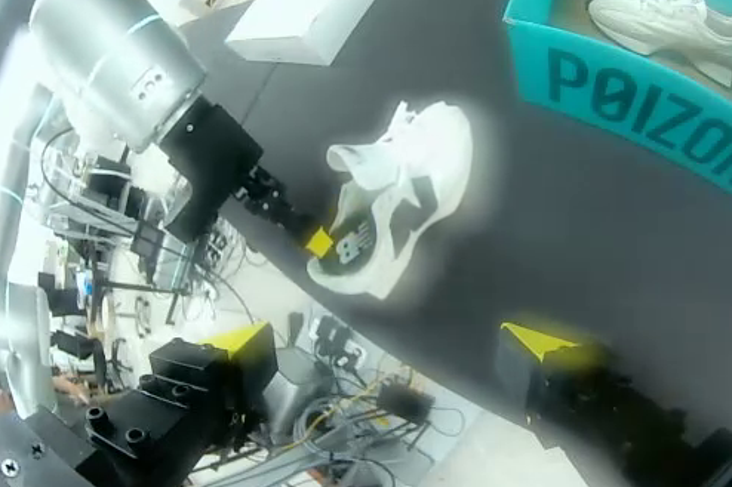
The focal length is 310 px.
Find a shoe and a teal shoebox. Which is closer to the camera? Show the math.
Shoe: pixel (408, 181), depth: about 36.0 cm
Teal shoebox: pixel (615, 79), depth: about 24.4 cm
Compare the depths: 24.4 < 36.0
Answer: teal shoebox
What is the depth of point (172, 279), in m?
1.728
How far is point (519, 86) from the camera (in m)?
0.376
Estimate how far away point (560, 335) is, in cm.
31.9
